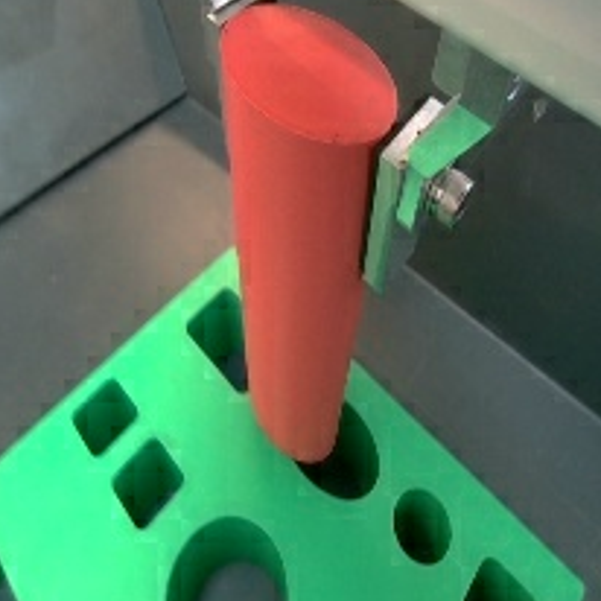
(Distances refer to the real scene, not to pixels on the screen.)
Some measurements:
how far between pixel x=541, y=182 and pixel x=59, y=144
About 38.7 cm.
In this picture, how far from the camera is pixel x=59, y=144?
About 40.1 cm.
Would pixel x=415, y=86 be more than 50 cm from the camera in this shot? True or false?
False.
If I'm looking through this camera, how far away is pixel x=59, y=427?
About 23.0 cm.
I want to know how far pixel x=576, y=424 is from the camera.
About 29.1 cm.
